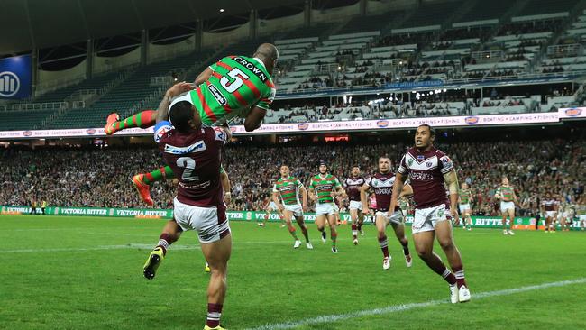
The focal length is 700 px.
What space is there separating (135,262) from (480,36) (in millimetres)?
42665

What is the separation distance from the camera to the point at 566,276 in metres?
13.4

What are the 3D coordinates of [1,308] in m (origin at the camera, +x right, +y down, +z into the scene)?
(-3.54, 1.74, 8.48)

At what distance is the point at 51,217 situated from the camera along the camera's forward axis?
43969 mm

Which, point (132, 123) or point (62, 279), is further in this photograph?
point (62, 279)

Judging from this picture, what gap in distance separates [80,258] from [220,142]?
982 centimetres

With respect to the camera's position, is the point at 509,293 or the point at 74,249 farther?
the point at 74,249

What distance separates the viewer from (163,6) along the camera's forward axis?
63.3m

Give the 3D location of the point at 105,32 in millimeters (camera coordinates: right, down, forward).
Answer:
(-17997, -12707, 67250)

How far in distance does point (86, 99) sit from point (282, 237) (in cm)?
4314

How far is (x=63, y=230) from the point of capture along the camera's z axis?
91.8 ft

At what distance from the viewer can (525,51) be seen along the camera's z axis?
47.4 metres

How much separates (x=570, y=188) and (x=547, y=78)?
778 cm

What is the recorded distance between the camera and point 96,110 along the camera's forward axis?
60656mm

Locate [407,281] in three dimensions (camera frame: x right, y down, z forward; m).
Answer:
(2.02, 2.07, 12.40)

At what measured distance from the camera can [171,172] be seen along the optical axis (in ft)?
26.5

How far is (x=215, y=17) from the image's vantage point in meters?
66.3

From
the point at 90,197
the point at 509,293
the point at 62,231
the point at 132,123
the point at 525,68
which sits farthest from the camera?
the point at 90,197

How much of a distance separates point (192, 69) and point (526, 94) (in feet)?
97.1

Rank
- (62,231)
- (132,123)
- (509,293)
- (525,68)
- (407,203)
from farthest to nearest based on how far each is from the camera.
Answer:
(525,68)
(407,203)
(62,231)
(509,293)
(132,123)

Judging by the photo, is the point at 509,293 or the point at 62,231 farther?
the point at 62,231

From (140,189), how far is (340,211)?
33.6m

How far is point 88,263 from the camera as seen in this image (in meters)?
14.4
